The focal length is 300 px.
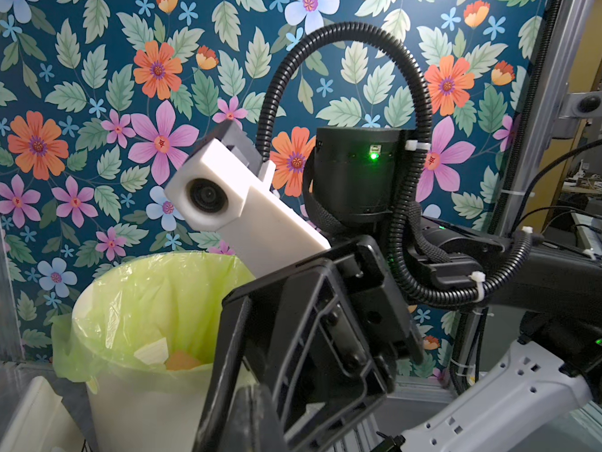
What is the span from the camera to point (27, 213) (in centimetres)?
55.3

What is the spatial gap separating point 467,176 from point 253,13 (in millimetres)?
487

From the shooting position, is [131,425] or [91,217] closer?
[131,425]

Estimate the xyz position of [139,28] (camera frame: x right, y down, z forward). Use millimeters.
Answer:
(-285, -324, 497)

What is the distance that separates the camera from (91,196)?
0.561m

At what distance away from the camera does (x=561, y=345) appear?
1.106 feet

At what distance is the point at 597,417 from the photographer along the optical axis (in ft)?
2.474

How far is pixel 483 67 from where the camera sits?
0.585 metres

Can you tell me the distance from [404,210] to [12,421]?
1.091ft

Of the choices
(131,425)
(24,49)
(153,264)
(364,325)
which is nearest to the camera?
(364,325)

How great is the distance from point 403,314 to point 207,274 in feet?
1.201

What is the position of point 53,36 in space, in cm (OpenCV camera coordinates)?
(-44.2, -31.8, 48.3)

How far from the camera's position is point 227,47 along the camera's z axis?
1.711 ft

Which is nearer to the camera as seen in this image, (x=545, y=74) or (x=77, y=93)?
(x=77, y=93)

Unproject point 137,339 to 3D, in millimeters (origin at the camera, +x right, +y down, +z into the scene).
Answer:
(-239, 155, 407)

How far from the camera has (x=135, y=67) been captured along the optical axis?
1.679 feet

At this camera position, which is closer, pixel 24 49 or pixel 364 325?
pixel 364 325

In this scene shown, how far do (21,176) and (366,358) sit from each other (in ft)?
2.376

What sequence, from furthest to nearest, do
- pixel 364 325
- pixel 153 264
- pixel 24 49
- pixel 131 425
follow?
pixel 24 49, pixel 153 264, pixel 131 425, pixel 364 325

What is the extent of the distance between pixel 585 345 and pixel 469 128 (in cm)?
40.0

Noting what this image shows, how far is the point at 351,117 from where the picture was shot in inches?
22.89

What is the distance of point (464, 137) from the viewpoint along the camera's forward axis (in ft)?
2.022

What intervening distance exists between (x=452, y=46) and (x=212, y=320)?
1.960 ft
